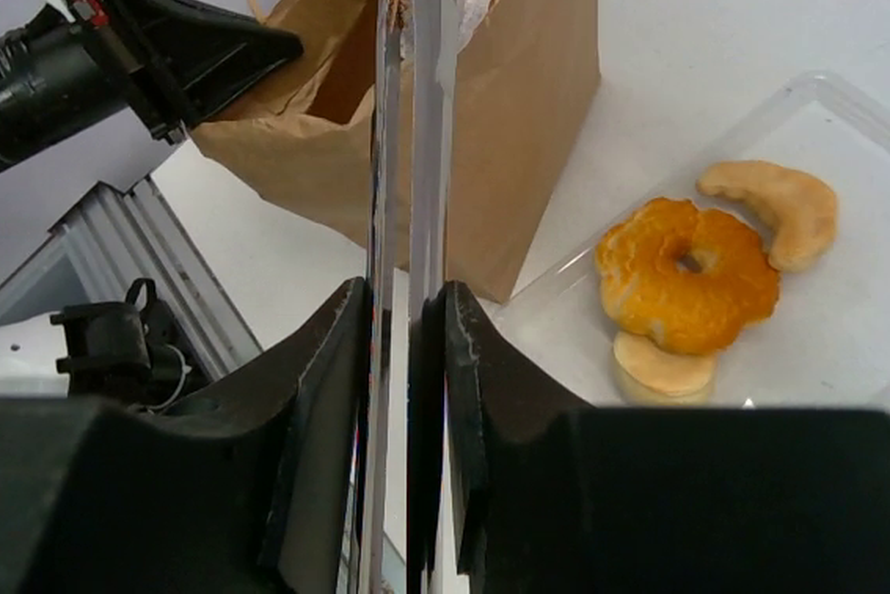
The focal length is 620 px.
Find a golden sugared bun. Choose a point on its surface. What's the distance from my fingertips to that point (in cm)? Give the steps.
Where the fingertips would meet: pixel (406, 294), depth: about 14.9 cm
Golden sugared bun: pixel (653, 377), depth: about 44.1 cm
Forward = object depth - fingertip depth = 44.1 - 14.9 = 29.2 cm
Right of the fingertips: about 16.6 cm
Down from the fingertips: about 9.3 cm
Distance = sqrt(forward^2 + right^2 + down^2) = sqrt(29.2^2 + 16.6^2 + 9.3^2) = 34.9 cm
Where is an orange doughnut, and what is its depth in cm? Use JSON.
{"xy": [694, 311], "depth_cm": 43.2}
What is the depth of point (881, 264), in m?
0.47
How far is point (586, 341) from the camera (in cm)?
52.8
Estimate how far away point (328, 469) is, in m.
0.10
